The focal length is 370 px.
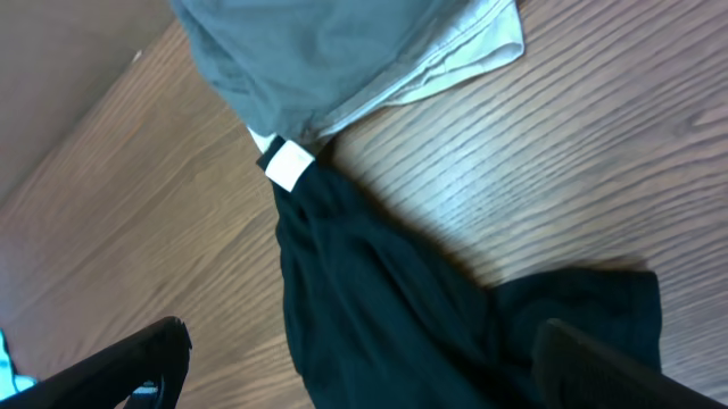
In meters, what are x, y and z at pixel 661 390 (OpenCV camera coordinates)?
(0.048, 0.030, 0.058)

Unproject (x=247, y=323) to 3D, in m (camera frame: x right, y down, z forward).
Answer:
(-0.122, 0.130, 0.396)

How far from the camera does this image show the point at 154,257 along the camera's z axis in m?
0.446

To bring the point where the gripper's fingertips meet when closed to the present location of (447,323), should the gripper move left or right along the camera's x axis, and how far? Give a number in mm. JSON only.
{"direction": "right", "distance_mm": 68}

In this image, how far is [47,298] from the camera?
1.741 ft

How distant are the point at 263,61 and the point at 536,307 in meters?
0.275

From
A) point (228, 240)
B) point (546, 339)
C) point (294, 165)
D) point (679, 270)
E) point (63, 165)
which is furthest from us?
point (63, 165)

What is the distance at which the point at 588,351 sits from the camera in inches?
2.88

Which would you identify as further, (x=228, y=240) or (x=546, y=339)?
(x=228, y=240)

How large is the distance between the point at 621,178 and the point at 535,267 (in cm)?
8.9

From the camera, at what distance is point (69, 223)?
50.7 centimetres

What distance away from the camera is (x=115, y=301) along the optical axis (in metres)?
0.475

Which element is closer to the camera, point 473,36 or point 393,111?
point 473,36

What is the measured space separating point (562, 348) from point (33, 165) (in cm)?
69.8

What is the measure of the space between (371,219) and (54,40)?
405 millimetres

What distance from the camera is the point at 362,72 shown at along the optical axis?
0.881 ft

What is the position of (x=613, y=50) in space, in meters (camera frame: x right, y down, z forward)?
(0.184, -0.111, 0.265)

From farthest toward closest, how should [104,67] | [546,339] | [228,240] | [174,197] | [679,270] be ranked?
[104,67], [174,197], [228,240], [679,270], [546,339]

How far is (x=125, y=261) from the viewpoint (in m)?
0.466

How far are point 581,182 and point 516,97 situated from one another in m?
0.082

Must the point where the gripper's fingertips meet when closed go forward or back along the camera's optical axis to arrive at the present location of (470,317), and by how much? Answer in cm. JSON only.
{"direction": "forward", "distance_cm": 19.0}

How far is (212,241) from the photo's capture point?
41.1 centimetres

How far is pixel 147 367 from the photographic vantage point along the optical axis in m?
0.077

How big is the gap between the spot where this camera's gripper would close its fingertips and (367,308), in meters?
0.216

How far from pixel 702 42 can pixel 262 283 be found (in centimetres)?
41.0

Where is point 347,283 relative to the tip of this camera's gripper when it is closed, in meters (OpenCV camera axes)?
(-0.011, 0.033, 0.214)

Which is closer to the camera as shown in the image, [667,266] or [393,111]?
[667,266]
